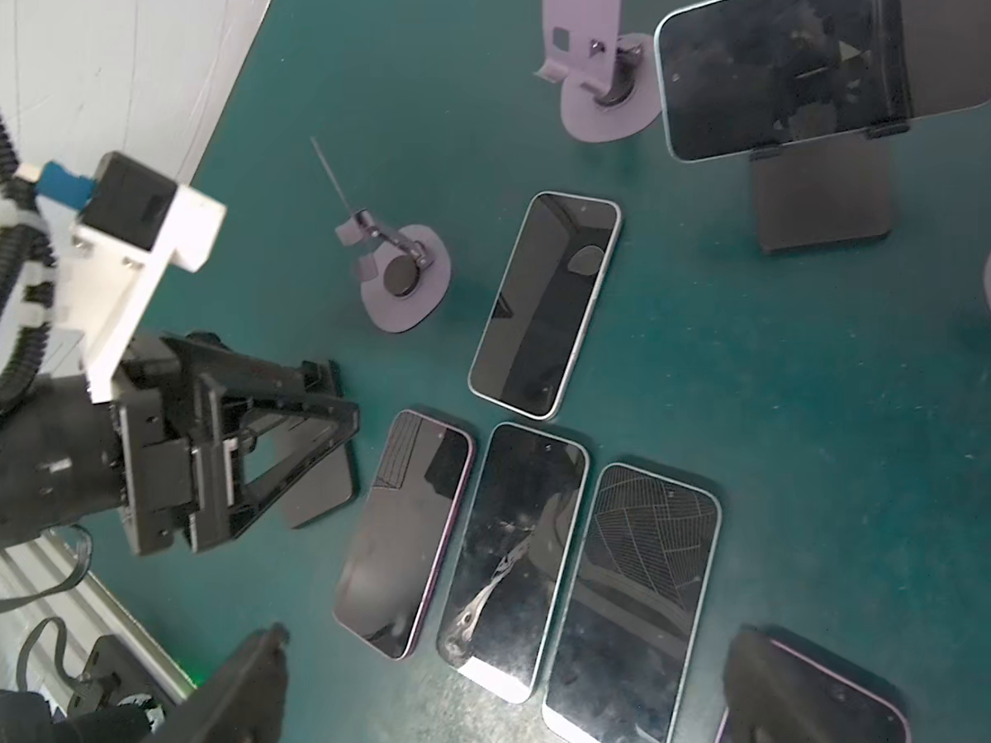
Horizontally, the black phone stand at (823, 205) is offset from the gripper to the right.
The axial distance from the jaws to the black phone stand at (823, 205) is 259 mm.
